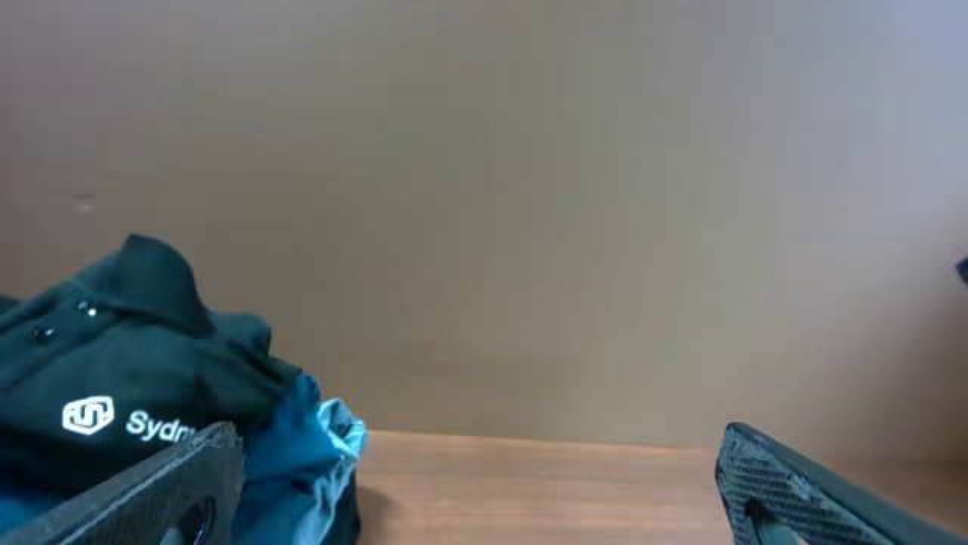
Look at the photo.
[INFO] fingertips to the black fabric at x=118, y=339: 12.6 in
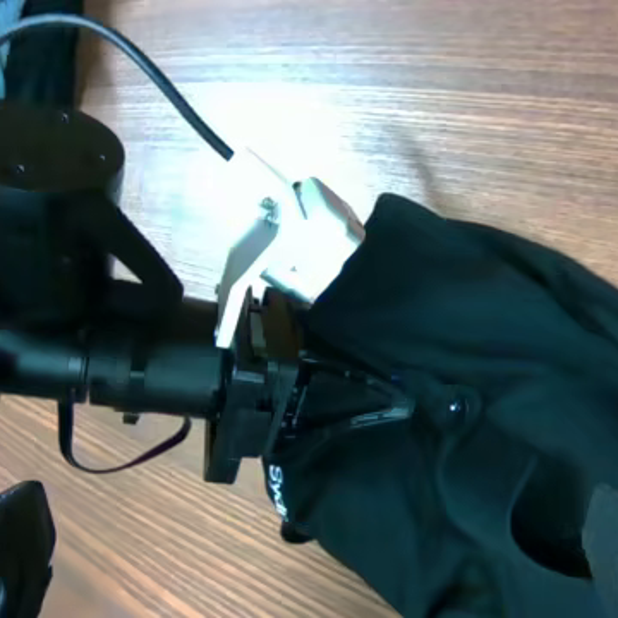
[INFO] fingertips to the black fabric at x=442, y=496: 8.8 in
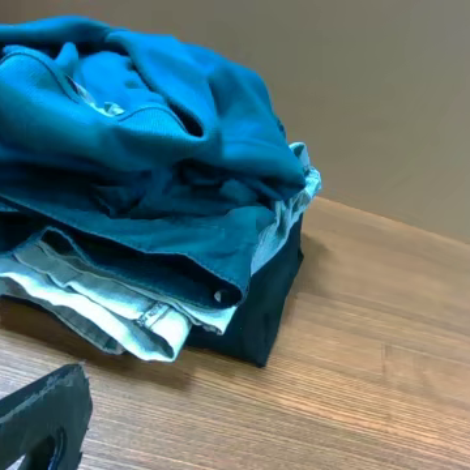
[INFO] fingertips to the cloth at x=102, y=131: 8.5 in
